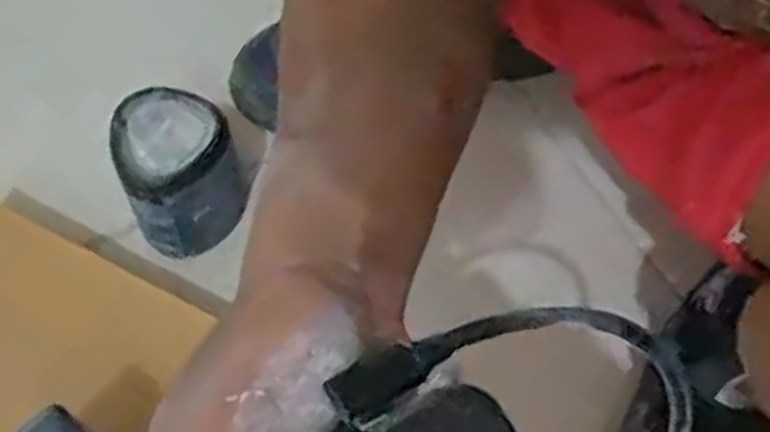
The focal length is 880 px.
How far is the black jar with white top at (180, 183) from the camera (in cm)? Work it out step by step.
Opposite edges: (145, 87), (212, 249)
Real size: about 11.7 cm
Size in pixels = sqrt((212 - 145)^2 + (249 - 87)^2) = 175 px
Depth = focal length * real size / size in pixels = 880 * 11.7 / 175 = 58.8 cm
